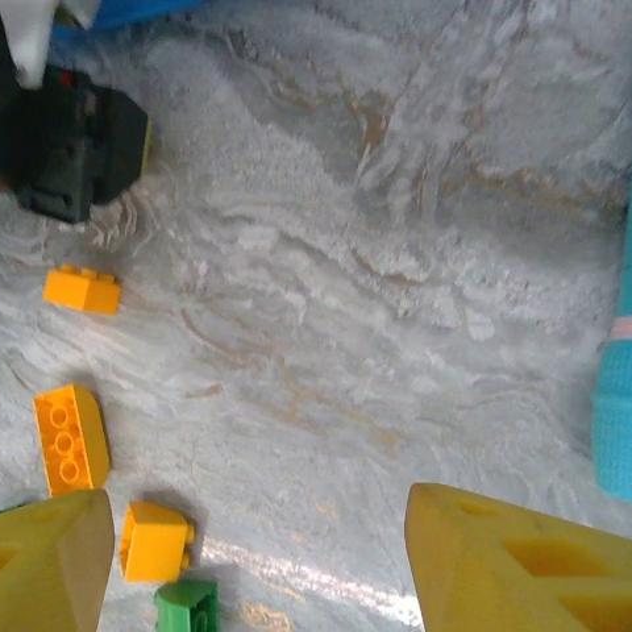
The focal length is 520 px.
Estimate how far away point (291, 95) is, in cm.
29.0
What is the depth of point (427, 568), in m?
0.084
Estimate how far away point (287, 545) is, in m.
0.268
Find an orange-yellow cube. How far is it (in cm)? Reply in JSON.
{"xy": [157, 532], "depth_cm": 27.0}
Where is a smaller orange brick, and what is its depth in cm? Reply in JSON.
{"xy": [78, 289], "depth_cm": 29.4}
